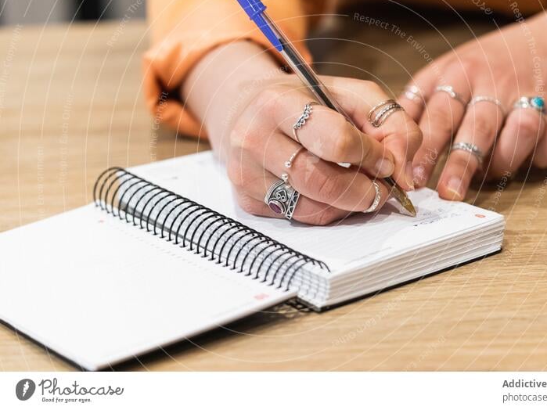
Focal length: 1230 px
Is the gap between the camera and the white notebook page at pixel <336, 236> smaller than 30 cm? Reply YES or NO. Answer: NO
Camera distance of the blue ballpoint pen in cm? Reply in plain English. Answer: It's roughly 60 cm from the lens.
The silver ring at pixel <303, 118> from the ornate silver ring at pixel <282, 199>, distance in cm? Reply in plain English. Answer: 4 cm
